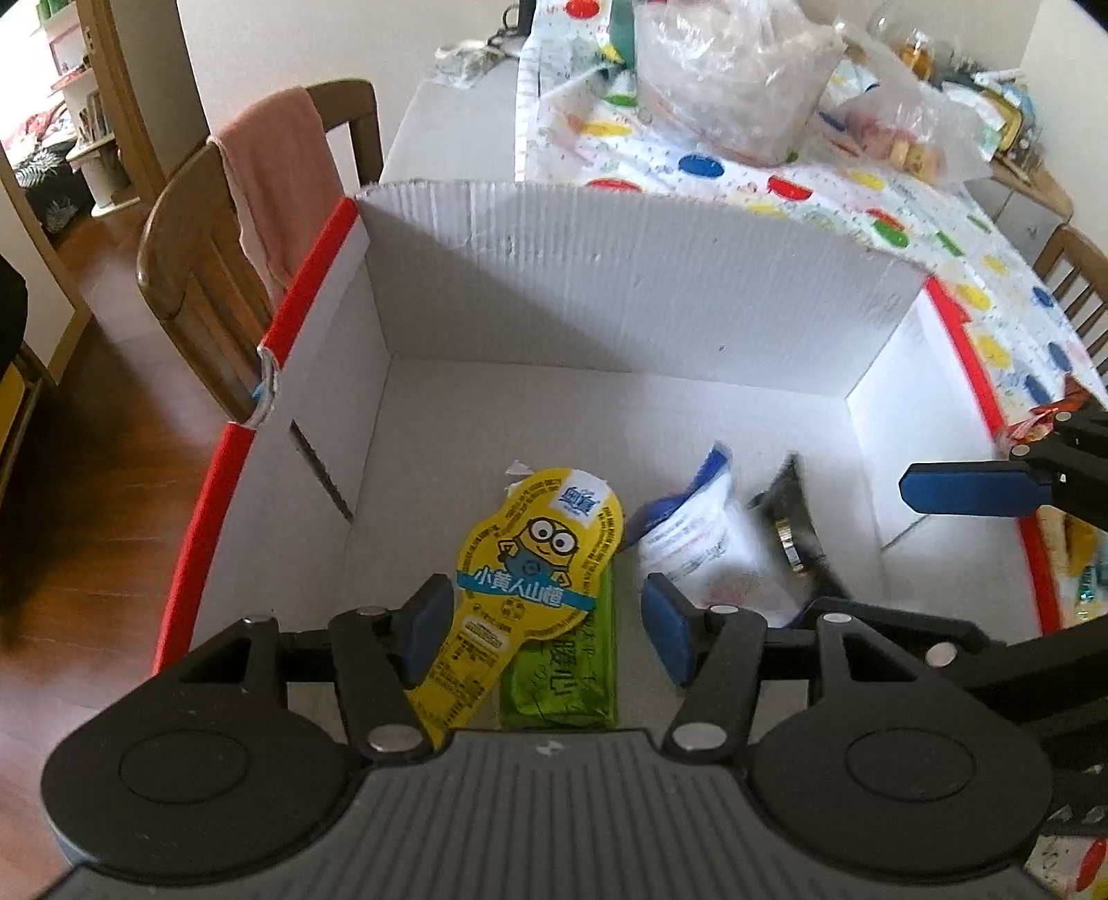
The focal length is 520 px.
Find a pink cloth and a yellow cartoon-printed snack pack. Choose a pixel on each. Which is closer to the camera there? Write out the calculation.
Pink cloth: pixel (282, 176), depth ≈ 49.0 cm
Yellow cartoon-printed snack pack: pixel (532, 563), depth ≈ 19.2 cm
Depths: 19.2 < 49.0
Closer to the camera: yellow cartoon-printed snack pack
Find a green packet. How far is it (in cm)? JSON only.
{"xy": [559, 682], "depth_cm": 17.9}
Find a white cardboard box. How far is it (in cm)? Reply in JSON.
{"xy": [456, 329], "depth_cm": 26.0}
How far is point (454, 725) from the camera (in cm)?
16.1
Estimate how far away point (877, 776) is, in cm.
4.5
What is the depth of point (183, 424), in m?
1.13
